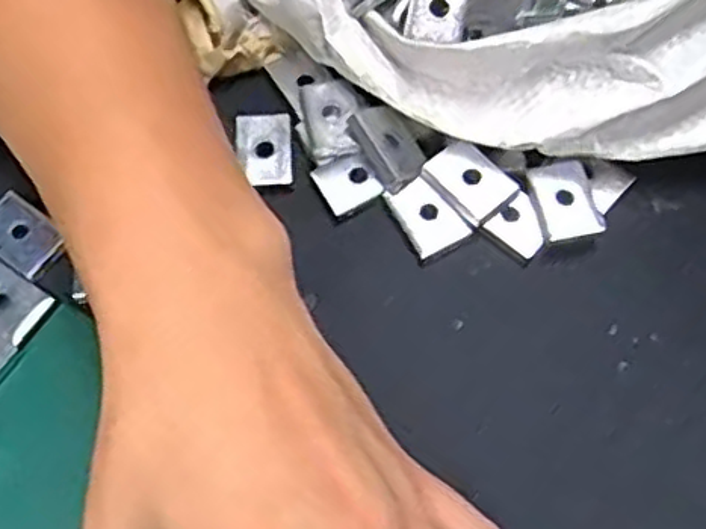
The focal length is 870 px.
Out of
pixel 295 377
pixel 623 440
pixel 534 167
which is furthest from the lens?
pixel 534 167

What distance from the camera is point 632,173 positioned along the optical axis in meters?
0.29

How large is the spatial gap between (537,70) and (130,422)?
0.548 feet

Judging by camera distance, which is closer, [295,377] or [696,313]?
[295,377]

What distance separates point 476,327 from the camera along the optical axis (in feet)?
0.93

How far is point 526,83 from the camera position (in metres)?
0.28

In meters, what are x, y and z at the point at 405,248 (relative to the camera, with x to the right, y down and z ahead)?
(0.018, -0.005, 0.292)

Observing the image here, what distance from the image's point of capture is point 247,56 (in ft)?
1.02

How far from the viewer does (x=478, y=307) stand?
0.935 feet

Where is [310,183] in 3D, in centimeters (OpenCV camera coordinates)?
(-1.5, -2.8, 30.0)

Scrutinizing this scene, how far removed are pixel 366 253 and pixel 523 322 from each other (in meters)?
0.06

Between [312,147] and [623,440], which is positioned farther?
[312,147]

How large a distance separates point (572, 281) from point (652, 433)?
55 mm

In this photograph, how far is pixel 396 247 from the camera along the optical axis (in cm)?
29.2

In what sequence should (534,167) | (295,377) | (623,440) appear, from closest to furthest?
(295,377), (623,440), (534,167)

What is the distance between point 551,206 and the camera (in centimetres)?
28.9

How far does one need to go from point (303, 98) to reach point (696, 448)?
0.17m

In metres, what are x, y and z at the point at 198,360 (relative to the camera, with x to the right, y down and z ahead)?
(-0.038, 0.024, 0.219)

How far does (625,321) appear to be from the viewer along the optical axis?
0.28m

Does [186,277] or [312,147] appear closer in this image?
[186,277]

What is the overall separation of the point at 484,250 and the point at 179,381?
0.12 meters

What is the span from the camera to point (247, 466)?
20.4cm

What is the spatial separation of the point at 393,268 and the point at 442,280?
1.7cm
